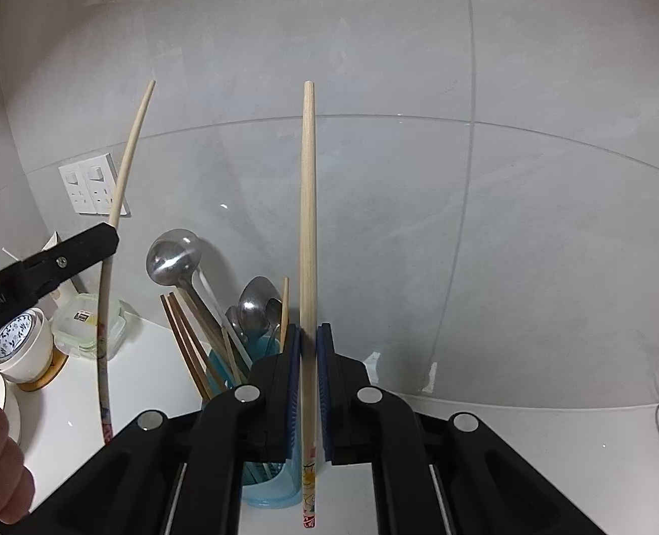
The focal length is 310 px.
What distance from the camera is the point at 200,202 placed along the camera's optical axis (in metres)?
0.291

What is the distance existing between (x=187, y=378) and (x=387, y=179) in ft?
1.324

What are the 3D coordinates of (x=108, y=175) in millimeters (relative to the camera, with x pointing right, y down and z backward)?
(-274, -113, -303)

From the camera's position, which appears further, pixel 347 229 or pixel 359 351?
pixel 359 351

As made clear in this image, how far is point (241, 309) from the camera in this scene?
313 millimetres

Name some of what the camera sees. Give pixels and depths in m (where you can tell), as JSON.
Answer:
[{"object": "white counter", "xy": [505, 434]}, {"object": "steel ladle", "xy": [172, 258], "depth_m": 0.273}, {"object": "blue holder", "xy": [268, 484], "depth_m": 0.197}]

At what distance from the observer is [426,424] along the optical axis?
0.245 feet

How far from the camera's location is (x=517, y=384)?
30.8 centimetres

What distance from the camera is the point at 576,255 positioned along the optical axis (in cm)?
19.7

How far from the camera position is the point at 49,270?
9.7 centimetres

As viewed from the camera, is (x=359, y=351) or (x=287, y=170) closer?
(x=287, y=170)

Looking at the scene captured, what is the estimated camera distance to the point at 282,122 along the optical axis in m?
0.216

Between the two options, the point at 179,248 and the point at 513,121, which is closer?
the point at 513,121

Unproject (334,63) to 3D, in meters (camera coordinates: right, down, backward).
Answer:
(0.005, -0.138, -0.177)

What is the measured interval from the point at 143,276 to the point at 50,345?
0.970 ft

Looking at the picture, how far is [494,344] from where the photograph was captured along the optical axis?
0.928 feet

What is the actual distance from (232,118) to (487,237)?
0.225 m

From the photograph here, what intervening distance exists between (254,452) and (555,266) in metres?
0.258
